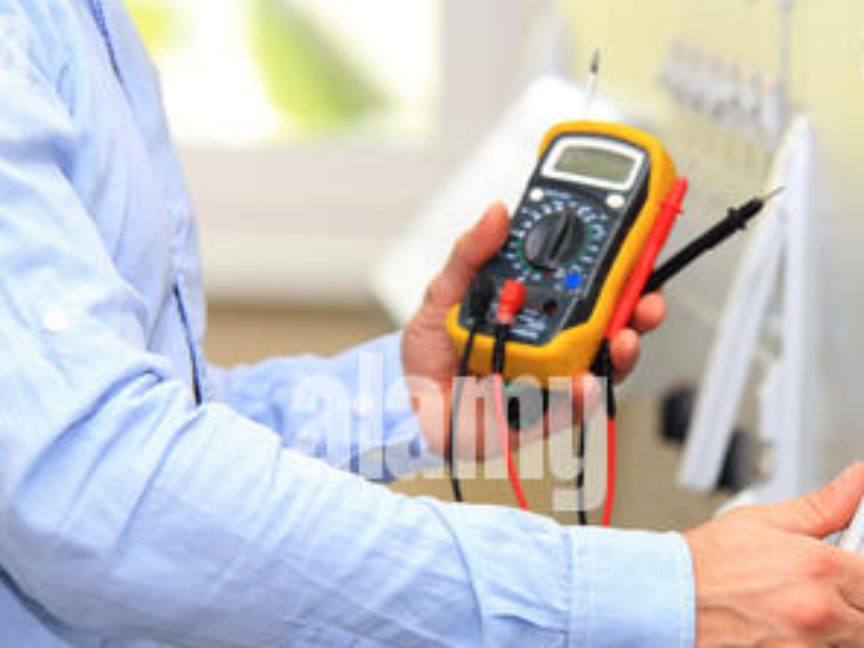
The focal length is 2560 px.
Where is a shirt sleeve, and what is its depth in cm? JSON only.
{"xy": [337, 410], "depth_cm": 151.6}
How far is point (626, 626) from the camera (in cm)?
116.9
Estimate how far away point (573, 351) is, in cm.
132.8
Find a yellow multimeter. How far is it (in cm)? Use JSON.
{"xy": [570, 249], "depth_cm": 135.1}
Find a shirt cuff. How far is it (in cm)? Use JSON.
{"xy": [631, 623], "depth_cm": 117.0}
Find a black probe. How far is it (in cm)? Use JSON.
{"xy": [707, 240], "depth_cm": 137.6}
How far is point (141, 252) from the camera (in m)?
1.275
